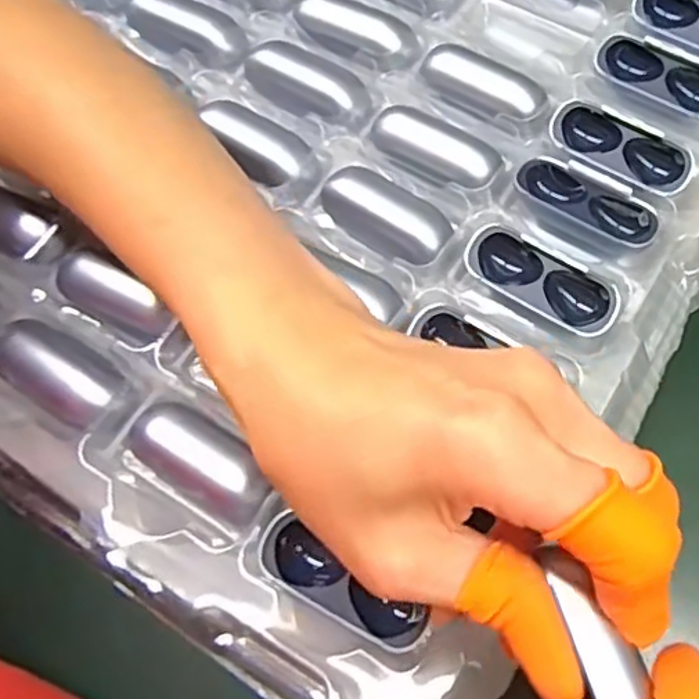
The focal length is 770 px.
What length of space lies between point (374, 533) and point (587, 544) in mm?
50

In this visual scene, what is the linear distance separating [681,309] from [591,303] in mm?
39

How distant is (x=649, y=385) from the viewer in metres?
0.274

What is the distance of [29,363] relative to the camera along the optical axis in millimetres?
317

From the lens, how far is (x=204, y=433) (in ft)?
0.977

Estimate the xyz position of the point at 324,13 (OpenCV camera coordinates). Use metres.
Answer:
(-0.009, -0.154, 0.349)

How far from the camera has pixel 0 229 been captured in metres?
0.345

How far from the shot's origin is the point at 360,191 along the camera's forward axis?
0.313 metres

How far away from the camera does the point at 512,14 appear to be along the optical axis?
341 mm

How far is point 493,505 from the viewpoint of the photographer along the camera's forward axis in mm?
165

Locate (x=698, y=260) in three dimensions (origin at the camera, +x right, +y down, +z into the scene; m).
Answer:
(0.137, -0.035, 0.279)

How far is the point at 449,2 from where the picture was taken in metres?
0.341

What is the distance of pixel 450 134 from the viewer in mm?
315

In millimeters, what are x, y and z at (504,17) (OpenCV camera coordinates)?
(73, -157, 343)

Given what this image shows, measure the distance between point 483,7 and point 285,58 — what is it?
0.095 metres
